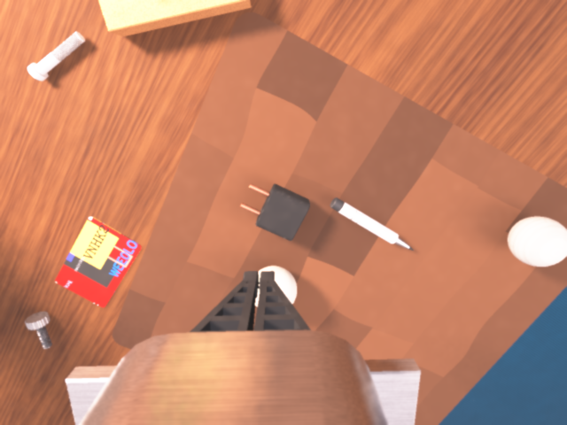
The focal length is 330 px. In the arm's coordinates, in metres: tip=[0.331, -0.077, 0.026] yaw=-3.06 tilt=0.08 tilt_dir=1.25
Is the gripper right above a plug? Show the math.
Plug: pixel (280, 211)
Where the gripper would land: (269, 211)
Offset right in the image: about 0.009 m
Offset up in the image: about -0.001 m
Image right, in the arm's axes = (cos(yaw), sin(yaw)) = (cos(-3.06), sin(-3.06)) = (-0.997, -0.082)
Image up, in the arm's axes = (-sin(yaw), cos(yaw)) = (0.082, -0.997)
Move = offset right * image right + offset up * image up = 0.009 * (-0.997, -0.082) + (-0.001) * (0.082, -0.997) = (-0.009, 0.000) m
Goal = tip + move = (0.331, -0.077) + (-0.009, 0.000) = (0.322, -0.077) m
Length of the move = sqrt((-0.009)^2 + 0.000^2) = 0.009 m
Lined up (within 0.02 m)? 0.009 < 0.02, so yes
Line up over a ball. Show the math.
Ball: pixel (538, 241)
Where the gripper would land: (269, 211)
Offset right in the image: about 0.218 m
Offset up in the image: about -0.021 m
Image right, in the arm's axes = (cos(yaw), sin(yaw)) = (cos(-3.06), sin(-3.06)) = (-0.997, -0.082)
Image up, in the arm's axes = (-sin(yaw), cos(yaw)) = (0.082, -0.997)
Move = offset right * image right + offset up * image up = 0.218 * (-0.997, -0.082) + (-0.021) * (0.082, -0.997) = (-0.219, 0.003) m
Goal = tip + move = (0.331, -0.077) + (-0.219, 0.003) = (0.112, -0.074) m
Length of the move = sqrt((-0.219)^2 + 0.003^2) = 0.219 m
Lined up before the move (within 0.02 m)? 0.219 >= 0.02, so no
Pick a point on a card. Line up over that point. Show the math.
Card: pixel (97, 262)
Where the gripper would land: (269, 211)
Offset right in the image: about -0.168 m
Offset up in the image: about -0.060 m
Image right, in the arm's axes = (cos(yaw), sin(yaw)) = (cos(-3.06), sin(-3.06)) = (-0.997, -0.082)
Image up, in the arm's axes = (-sin(yaw), cos(yaw)) = (0.082, -0.997)
Move = offset right * image right + offset up * image up = -0.168 * (-0.997, -0.082) + (-0.060) * (0.082, -0.997) = (0.163, 0.074) m
Goal = tip + move = (0.331, -0.077) + (0.163, 0.074) = (0.494, -0.003) m
Length of the move = sqrt(0.163^2 + 0.074^2) = 0.179 m
Lined up before the move (within 0.02 m)? 0.179 >= 0.02, so no
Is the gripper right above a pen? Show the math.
Pen: pixel (368, 222)
Where the gripper would land: (269, 211)
Offset right in the image: about 0.086 m
Offset up in the image: about -0.016 m
Image right, in the arm's axes = (cos(yaw), sin(yaw)) = (cos(-3.06), sin(-3.06)) = (-0.997, -0.082)
Image up, in the arm's axes = (-sin(yaw), cos(yaw)) = (0.082, -0.997)
Move = offset right * image right + offset up * image up = 0.086 * (-0.997, -0.082) + (-0.016) * (0.082, -0.997) = (-0.087, 0.009) m
Goal = tip + move = (0.331, -0.077) + (-0.087, 0.009) = (0.244, -0.068) m
Length of the move = sqrt((-0.087)^2 + 0.009^2) = 0.087 m
Lined up (within 0.02 m)? 0.087 >= 0.02, so no
